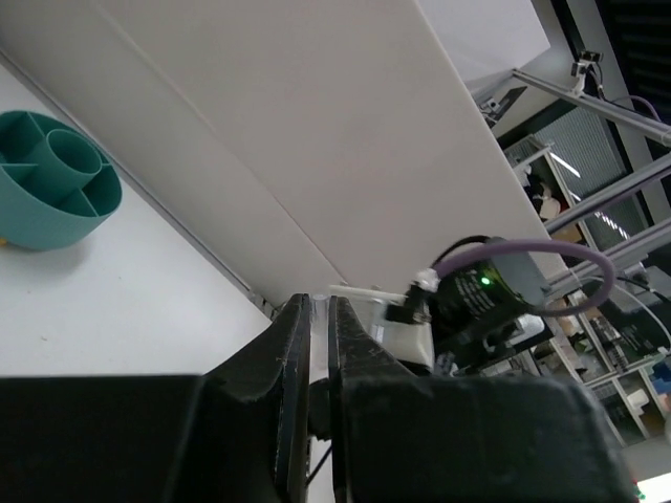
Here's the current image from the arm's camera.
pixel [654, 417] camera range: 4.3 m
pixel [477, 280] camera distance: 0.3 m
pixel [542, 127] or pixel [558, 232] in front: Pixel [558, 232]
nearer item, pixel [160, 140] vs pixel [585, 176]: Pixel [160, 140]
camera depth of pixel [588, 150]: 3.6 m
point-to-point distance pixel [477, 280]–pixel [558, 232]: 0.9 m
